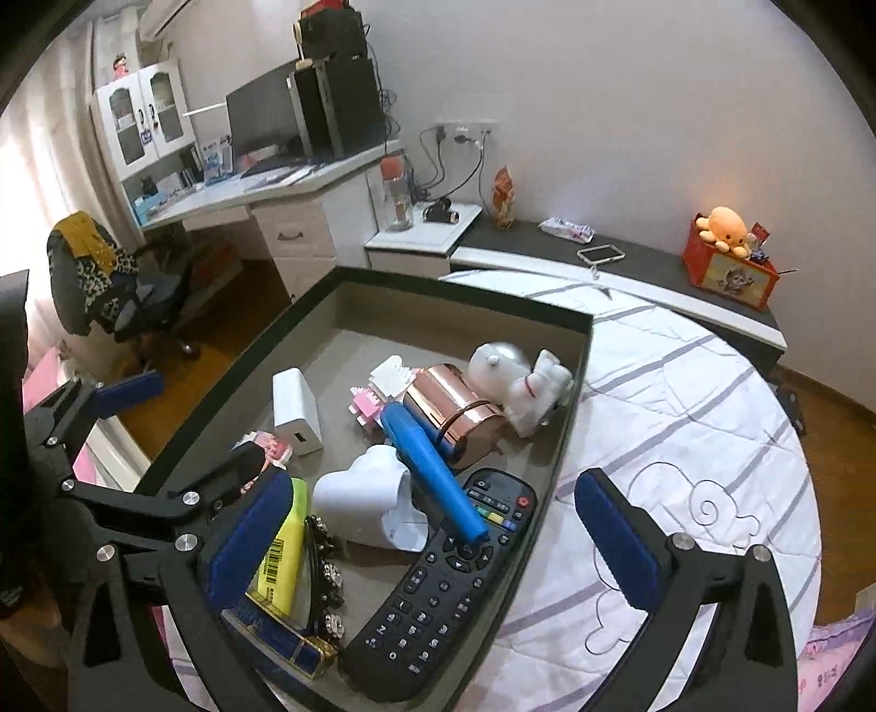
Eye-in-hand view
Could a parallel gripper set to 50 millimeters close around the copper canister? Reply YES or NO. YES.
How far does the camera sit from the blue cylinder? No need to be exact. ~190 millimeters.
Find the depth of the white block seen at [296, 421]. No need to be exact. ~202 millimeters.
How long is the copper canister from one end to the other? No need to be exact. ~65 millimeters.
